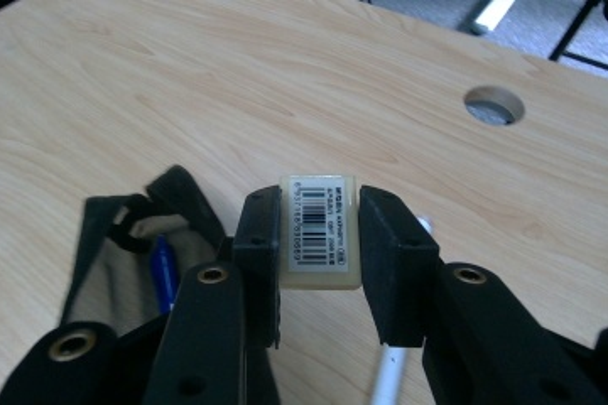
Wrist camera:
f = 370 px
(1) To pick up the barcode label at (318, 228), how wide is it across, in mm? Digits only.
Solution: 16
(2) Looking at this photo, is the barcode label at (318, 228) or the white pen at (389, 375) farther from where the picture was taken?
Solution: white pen
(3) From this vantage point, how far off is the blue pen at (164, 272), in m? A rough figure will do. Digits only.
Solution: 0.24
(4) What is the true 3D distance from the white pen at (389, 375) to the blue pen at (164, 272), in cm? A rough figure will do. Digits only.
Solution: 15
